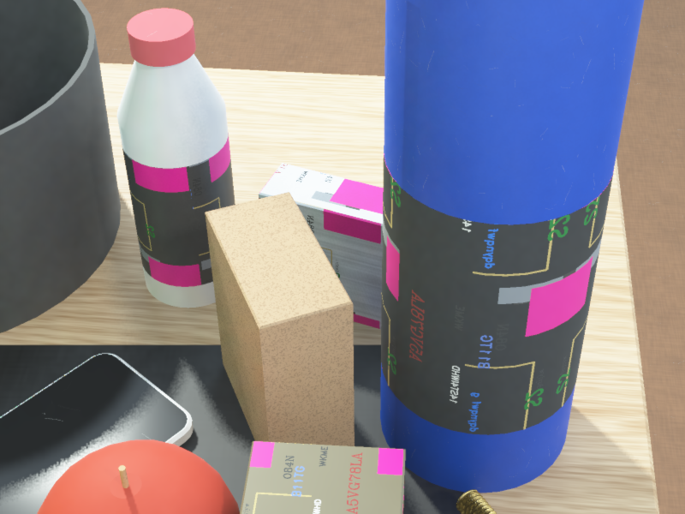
<question>how far apart the bottle near column 174, row 156 and point column 14, row 2</question>
<answer>~0.189m</answer>
<question>Compare the box near column 282, row 324 with the bottle near column 174, row 156: which one is closer to the camera?</question>
<answer>the box</answer>
<question>Is point column 139, row 407 nearer to the camera than point column 348, row 469, or the other way round?</question>
<answer>point column 348, row 469</answer>
<question>Is point column 535, row 312 in front of point column 254, row 75, as seen from the camera? (yes/no)</question>
<answer>yes</answer>
<question>For the log: distance between point column 39, row 152 and the box near column 282, row 324?</question>
<answer>~0.171m</answer>
<question>Tell me the distance from the viewpoint to point column 39, row 152.</question>
<answer>~0.545m</answer>
<question>At what distance from the camera does point column 14, row 2 appear?</question>
<answer>~0.655m</answer>
